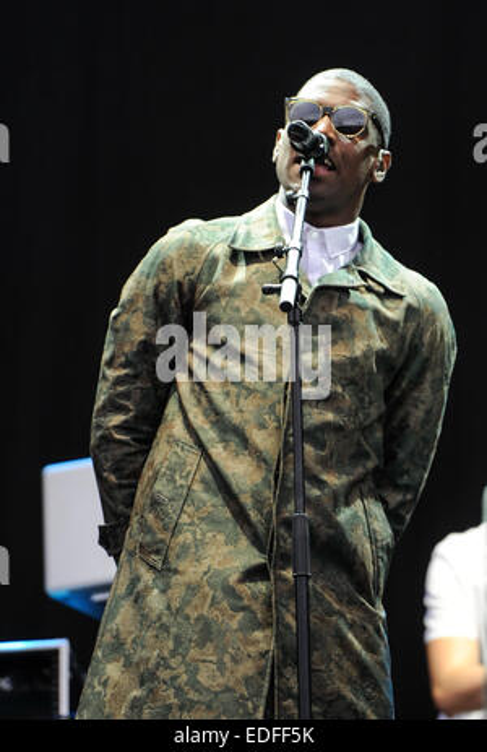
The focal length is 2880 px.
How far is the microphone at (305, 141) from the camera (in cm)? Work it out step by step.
Opposite edges: (287, 129), (327, 155)
Actual size across the line of sight ≈ 9.0 cm
Size in the image = √((327 - 287)² + (155 - 129)²) = 48 px
Depth = focal length × actual size / size in the image = 2880 × 9.0 / 48 = 540.0 cm
